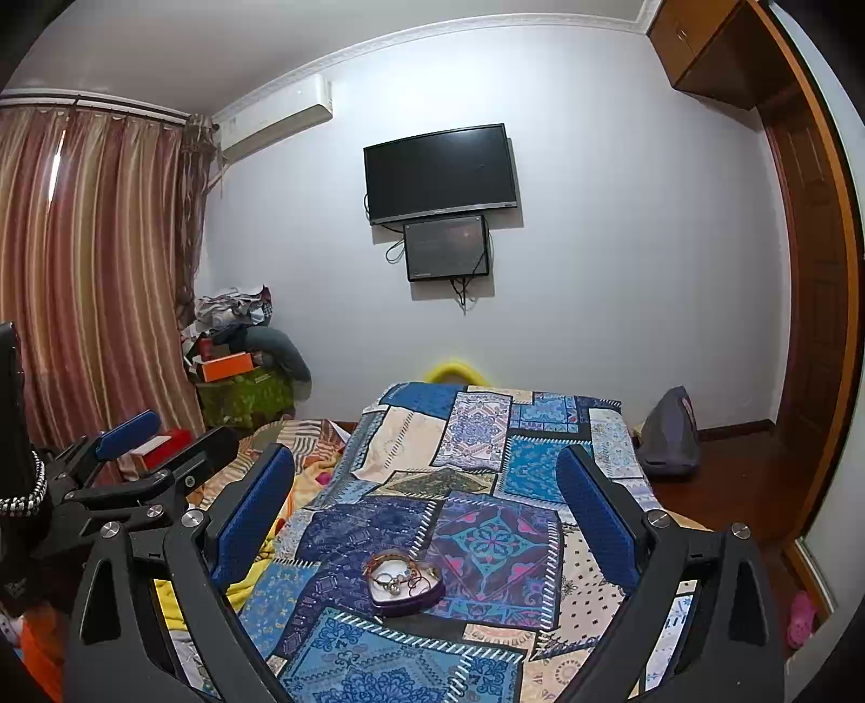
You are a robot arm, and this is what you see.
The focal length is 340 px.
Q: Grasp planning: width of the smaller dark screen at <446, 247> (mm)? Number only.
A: 381
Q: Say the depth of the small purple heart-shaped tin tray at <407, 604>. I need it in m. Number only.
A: 0.326
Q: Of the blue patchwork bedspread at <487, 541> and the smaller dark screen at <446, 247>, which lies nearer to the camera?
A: blue patchwork bedspread
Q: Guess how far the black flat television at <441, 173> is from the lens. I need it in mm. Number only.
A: 1423
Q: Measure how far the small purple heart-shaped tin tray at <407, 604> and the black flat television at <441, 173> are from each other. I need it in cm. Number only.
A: 161.5
